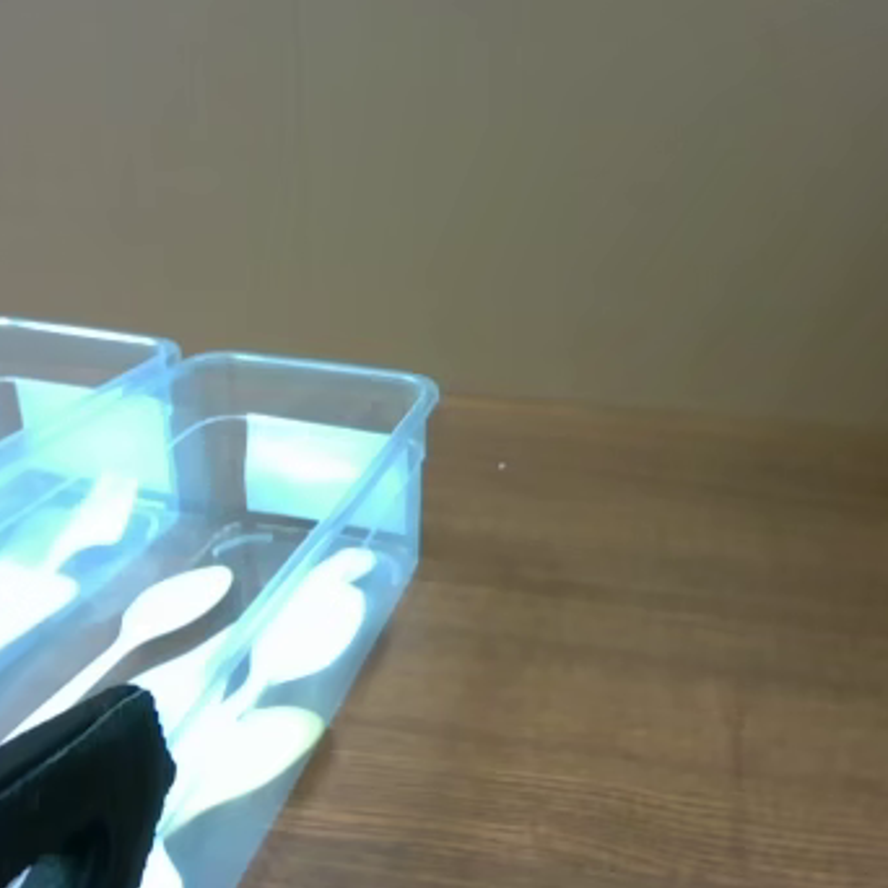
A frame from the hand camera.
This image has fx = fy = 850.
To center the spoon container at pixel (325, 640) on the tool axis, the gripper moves 10 cm left and 16 cm down.
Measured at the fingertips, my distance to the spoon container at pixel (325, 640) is 28 cm.
